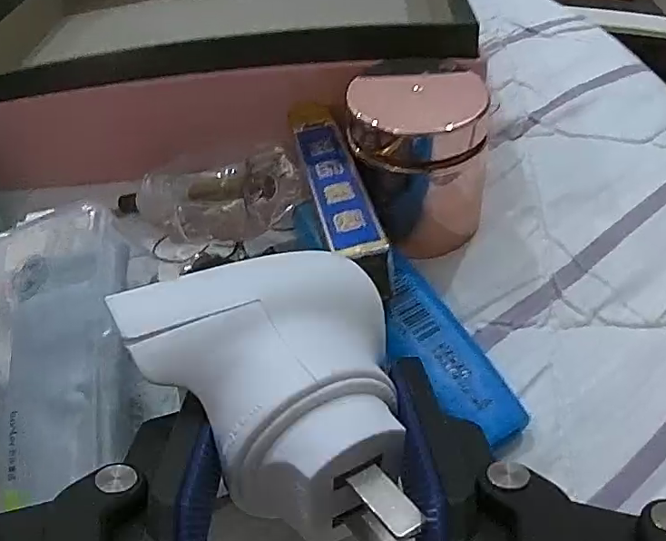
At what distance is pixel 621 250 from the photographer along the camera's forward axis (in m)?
0.17

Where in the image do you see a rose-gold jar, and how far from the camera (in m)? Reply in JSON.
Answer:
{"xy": [426, 167], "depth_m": 0.160}

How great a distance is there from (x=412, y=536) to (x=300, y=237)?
11.5cm

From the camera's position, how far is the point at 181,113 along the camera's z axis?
20.5 cm

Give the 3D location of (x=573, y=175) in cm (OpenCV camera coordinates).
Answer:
(9.4, -3.6, 20.1)

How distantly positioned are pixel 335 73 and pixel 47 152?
13.0 centimetres

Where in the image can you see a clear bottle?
[218, 194]

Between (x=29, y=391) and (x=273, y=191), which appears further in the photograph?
(x=273, y=191)

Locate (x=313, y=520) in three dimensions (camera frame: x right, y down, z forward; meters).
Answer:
(-0.003, 0.043, 0.089)

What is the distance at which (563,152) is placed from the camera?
211 millimetres

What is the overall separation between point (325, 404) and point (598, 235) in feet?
0.44

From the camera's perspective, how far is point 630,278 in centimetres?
16.7

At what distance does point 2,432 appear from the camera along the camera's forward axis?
0.10 m

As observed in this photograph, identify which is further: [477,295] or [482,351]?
[477,295]

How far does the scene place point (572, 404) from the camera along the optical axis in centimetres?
14.1

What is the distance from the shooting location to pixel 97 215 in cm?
13.4

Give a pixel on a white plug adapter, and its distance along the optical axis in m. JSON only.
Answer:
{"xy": [281, 367], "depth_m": 0.094}

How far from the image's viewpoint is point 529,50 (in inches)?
10.57

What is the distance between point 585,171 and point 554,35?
0.12 meters

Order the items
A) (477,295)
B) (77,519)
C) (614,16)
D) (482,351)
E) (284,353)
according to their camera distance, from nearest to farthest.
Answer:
(77,519), (284,353), (482,351), (477,295), (614,16)

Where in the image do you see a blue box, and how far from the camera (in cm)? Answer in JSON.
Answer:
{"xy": [445, 349], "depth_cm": 14.5}
